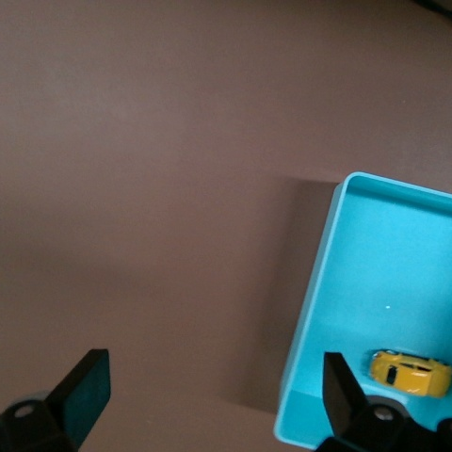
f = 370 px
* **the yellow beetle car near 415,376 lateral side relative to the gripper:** right
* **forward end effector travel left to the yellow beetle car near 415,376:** 287 millimeters
